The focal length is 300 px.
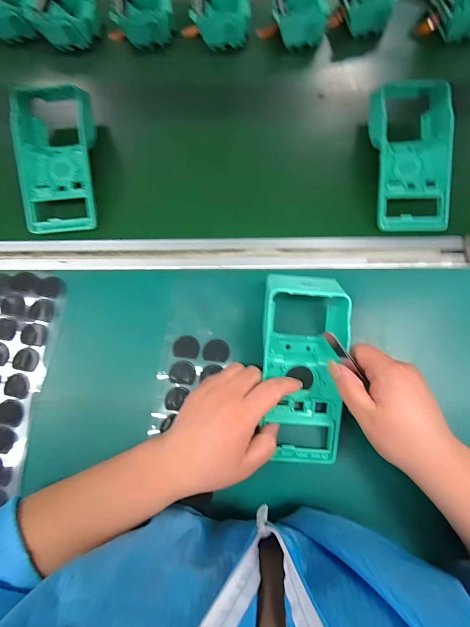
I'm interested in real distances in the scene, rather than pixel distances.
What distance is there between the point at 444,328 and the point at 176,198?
1.805 ft

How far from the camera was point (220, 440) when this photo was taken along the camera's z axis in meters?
0.260

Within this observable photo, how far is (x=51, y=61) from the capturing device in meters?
0.467

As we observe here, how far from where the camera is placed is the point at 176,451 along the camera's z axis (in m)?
0.261

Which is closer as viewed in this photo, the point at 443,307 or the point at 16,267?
the point at 16,267

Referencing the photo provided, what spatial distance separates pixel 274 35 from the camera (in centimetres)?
43.9

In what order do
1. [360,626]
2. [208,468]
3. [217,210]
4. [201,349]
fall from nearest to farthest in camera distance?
[360,626] < [208,468] < [201,349] < [217,210]

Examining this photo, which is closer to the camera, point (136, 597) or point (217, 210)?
point (136, 597)

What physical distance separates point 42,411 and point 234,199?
538 mm

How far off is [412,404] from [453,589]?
115 mm

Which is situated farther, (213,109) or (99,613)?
(213,109)

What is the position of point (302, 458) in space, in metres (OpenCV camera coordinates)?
(0.068, 0.148, 0.311)

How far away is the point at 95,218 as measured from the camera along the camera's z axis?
0.379m

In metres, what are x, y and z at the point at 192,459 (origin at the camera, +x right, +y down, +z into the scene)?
(-0.037, 0.124, 0.259)

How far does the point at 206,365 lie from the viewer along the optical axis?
337mm

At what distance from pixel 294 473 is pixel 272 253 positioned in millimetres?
249

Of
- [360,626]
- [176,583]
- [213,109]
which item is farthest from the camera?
[213,109]

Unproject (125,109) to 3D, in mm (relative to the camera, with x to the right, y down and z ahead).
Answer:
(-190, -353, 526)

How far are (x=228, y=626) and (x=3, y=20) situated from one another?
711 millimetres

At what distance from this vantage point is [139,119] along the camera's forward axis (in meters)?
0.546

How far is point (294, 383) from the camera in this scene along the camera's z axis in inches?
11.47

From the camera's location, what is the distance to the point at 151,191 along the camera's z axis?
0.633m

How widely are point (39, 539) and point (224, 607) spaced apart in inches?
6.35
